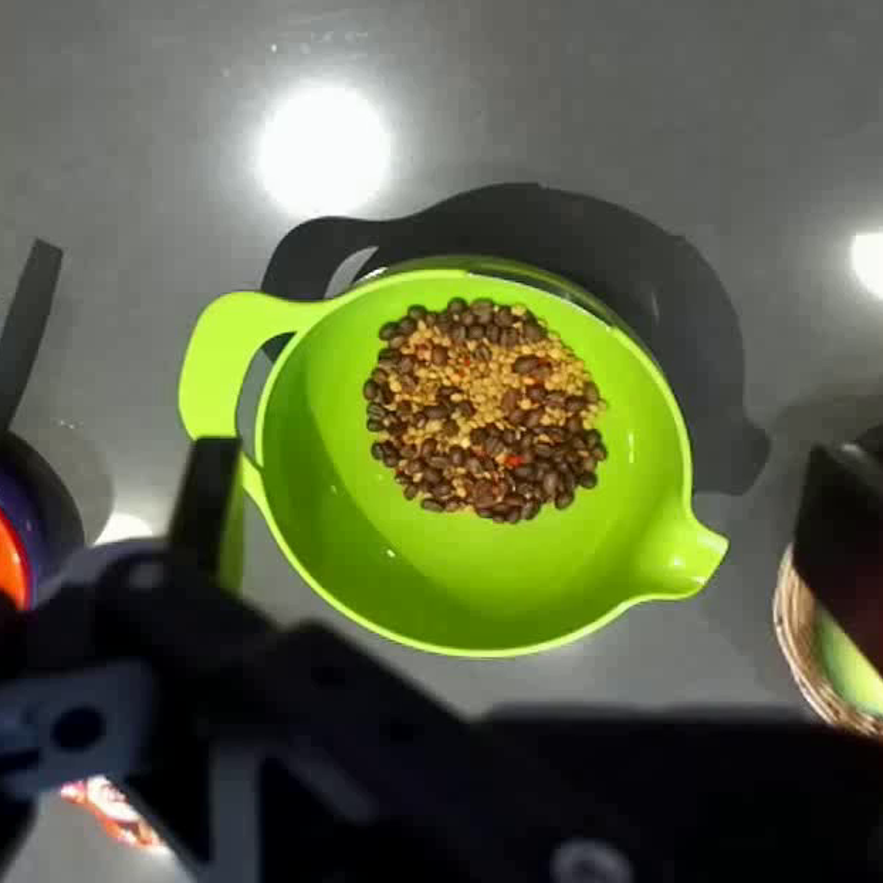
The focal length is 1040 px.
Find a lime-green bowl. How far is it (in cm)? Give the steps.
Location: (469, 587)
Opposite edges: (425, 268), (477, 656)
Size in pixels = √((477 - 425)² + (656 - 268)²) = 391 px
Actual size ≈ 18.3 cm
Distance from the camera = focal length · actual size / size in pixels = 1040 · 18.3 / 391 = 48.7 cm
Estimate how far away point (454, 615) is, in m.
0.50
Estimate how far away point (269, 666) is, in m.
0.09
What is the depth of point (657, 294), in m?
0.49
